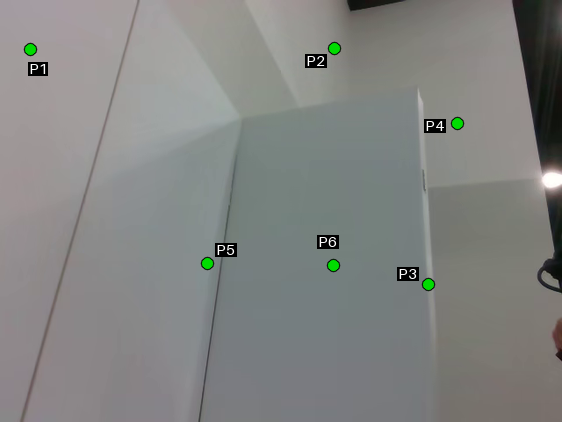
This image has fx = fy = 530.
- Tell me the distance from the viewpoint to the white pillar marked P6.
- Roughly 902 millimeters.
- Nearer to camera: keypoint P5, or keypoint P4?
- Keypoint P5.
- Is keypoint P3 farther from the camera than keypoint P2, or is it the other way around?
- Keypoint P2.
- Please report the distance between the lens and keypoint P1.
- Roughly 599 millimeters.
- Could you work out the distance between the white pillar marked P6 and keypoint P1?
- Roughly 548 millimeters.
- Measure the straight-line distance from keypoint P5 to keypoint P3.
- Roughly 365 millimeters.
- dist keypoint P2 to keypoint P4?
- Roughly 541 millimeters.
